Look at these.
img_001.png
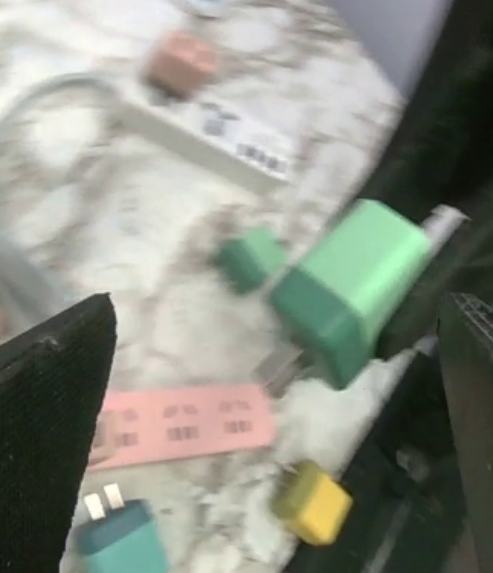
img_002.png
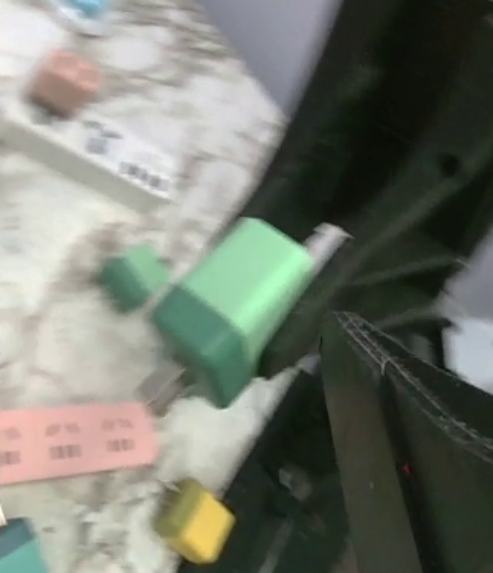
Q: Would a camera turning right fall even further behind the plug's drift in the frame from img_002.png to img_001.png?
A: No.
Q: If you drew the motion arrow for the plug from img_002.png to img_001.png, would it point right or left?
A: Right.
